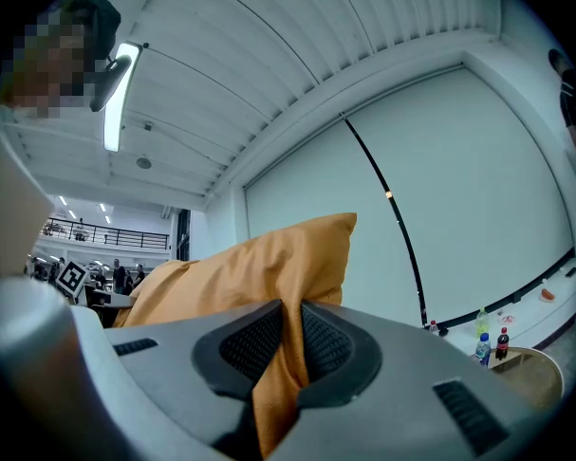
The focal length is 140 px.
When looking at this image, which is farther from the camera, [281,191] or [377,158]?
[281,191]

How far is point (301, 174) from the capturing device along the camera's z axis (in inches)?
60.15

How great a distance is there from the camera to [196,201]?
2.585 metres

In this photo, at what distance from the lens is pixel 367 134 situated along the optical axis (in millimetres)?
1067

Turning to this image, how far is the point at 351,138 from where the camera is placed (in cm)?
117.2

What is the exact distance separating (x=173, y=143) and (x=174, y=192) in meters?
1.101

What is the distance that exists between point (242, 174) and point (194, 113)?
1.039 meters

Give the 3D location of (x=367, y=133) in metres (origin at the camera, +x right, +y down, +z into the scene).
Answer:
(0.744, -0.910, 1.068)

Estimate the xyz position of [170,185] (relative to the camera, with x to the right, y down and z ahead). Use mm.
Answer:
(-2126, -806, 2082)

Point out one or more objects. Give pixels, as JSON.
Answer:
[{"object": "round table", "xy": [526, 369]}]

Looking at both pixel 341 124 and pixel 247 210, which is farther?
pixel 247 210

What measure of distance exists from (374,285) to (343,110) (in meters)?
1.727

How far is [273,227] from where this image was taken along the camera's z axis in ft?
5.629

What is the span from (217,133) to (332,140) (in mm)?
1411

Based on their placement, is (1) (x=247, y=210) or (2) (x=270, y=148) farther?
(1) (x=247, y=210)

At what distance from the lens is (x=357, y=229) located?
109.3 centimetres

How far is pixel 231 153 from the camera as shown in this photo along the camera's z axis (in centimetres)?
187.0

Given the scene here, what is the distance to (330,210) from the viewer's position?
1.266 metres
